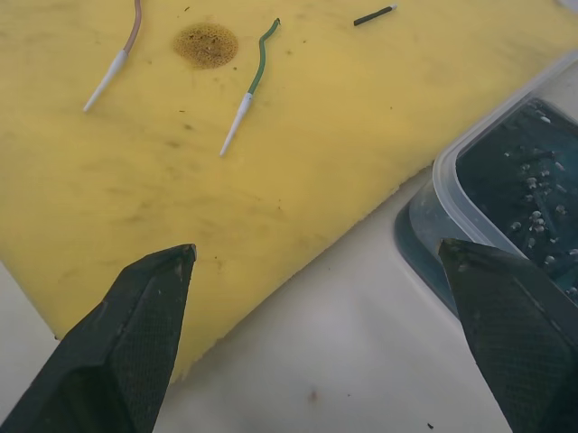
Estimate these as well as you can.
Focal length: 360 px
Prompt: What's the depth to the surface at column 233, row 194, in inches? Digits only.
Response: 7.0

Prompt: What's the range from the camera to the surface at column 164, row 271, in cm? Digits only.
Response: 8.0

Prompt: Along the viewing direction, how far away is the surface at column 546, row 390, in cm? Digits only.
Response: 6.2

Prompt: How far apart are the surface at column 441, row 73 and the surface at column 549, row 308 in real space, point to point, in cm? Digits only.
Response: 23.9

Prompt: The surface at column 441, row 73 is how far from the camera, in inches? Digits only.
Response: 10.2

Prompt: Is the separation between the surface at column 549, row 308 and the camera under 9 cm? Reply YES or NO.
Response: YES

